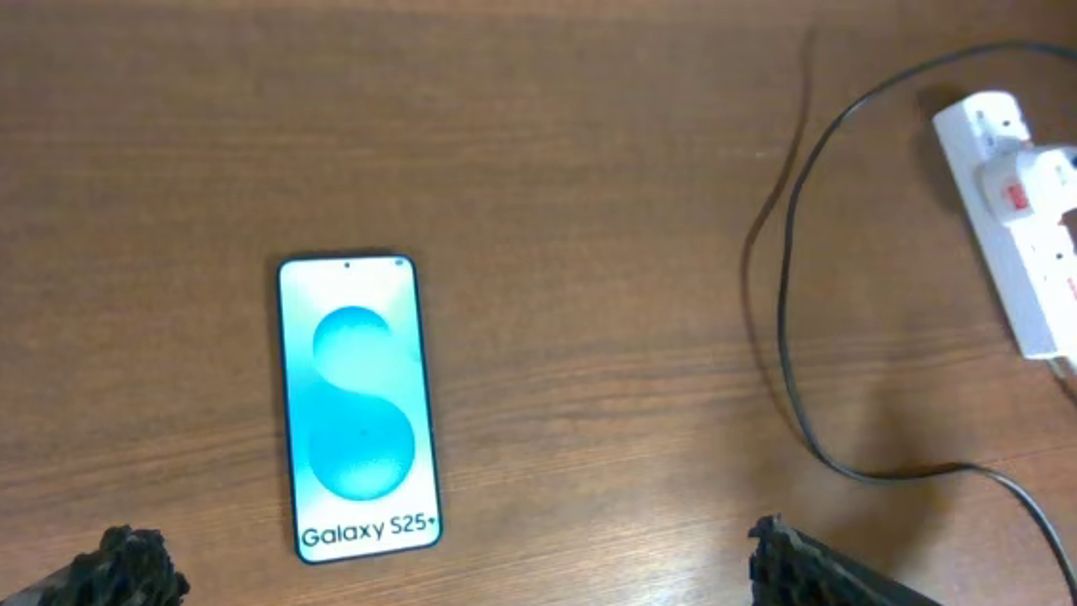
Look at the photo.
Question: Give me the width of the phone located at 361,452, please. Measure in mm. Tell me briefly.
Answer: That'd be about 73 mm.

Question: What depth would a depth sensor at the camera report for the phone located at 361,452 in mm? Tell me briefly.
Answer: Maybe 321 mm.

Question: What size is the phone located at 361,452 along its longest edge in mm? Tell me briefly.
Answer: About 155 mm.

